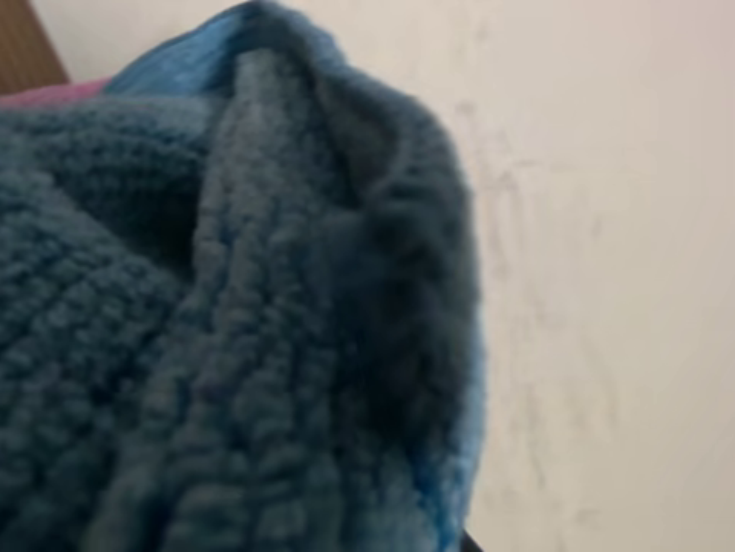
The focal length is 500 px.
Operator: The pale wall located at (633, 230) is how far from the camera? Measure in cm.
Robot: 24.1 cm
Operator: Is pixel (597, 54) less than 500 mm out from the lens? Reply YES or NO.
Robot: YES
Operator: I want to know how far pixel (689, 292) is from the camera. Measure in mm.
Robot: 247 mm
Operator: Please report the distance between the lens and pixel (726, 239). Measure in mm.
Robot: 241 mm
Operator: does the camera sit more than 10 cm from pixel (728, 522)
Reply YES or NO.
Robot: YES
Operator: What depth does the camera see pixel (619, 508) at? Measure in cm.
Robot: 28.6 cm
